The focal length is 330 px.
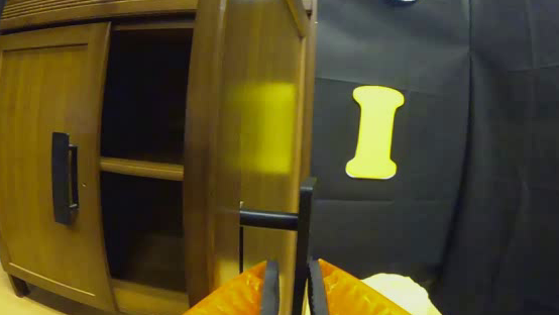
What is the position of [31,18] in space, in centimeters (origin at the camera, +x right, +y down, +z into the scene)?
(-41.9, -24.3, 37.5)

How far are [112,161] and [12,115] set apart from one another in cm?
21.4

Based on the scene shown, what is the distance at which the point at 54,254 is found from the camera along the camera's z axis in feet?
1.423

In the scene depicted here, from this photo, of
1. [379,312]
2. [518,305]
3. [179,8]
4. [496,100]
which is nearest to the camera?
[379,312]

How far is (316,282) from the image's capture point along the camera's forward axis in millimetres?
116

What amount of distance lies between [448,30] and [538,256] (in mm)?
884

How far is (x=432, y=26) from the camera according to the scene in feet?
3.068

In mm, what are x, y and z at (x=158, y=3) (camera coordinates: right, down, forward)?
(-166, -231, 370)

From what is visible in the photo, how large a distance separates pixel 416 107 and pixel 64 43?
981 millimetres

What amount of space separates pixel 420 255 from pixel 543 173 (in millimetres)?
577

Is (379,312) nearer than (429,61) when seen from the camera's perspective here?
Yes

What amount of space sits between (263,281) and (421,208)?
1060mm

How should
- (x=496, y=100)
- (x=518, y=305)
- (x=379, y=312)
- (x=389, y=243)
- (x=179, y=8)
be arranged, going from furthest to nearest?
1. (x=389, y=243)
2. (x=496, y=100)
3. (x=518, y=305)
4. (x=179, y=8)
5. (x=379, y=312)

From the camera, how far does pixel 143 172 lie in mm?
423

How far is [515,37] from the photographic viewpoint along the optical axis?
2.421 feet

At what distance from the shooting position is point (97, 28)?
1.248 ft

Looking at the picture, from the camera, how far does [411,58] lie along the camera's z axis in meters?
0.952

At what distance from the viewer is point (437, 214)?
104.9 cm

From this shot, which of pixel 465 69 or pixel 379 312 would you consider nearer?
pixel 379 312

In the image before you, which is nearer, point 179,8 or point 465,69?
point 179,8

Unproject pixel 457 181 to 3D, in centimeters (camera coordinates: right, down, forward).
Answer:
(62.6, 11.3, 102.5)

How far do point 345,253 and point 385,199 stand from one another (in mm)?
258

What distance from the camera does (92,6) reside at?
0.373 metres
